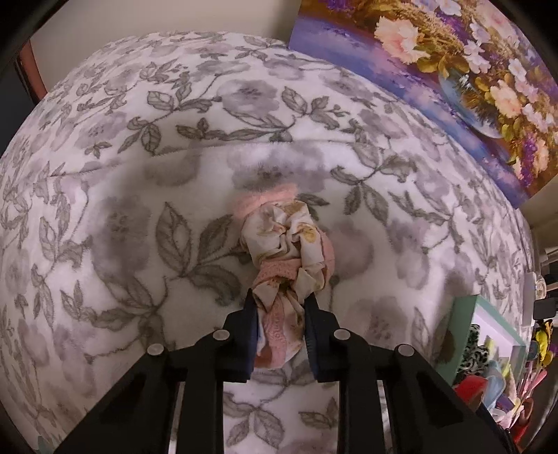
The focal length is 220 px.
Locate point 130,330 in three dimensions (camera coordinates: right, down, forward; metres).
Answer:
(-0.101, 0.062, 0.111)

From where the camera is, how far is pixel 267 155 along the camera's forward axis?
15.3cm

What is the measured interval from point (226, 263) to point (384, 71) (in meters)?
0.344

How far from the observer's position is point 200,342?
2.82 inches

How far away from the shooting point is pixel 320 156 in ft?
0.537

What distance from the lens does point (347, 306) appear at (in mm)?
141

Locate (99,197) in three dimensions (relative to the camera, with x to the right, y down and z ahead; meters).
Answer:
(-0.148, -0.035, 0.129)

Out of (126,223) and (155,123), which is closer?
(126,223)

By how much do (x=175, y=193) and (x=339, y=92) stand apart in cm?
22.5

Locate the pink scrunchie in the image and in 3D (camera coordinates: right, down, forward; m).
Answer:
(286,251), at (0.005, 0.007, 0.119)

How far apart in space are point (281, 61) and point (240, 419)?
1.259ft

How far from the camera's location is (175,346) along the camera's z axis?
0.115m

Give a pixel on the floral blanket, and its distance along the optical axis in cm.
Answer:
(140, 217), 13.4 cm

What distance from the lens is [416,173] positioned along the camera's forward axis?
0.182 meters

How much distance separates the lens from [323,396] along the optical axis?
0.393ft

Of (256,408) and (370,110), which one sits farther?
(370,110)

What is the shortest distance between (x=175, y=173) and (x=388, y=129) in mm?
235

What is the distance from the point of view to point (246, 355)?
7.2cm

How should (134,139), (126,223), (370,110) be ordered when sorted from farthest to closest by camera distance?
(370,110), (134,139), (126,223)
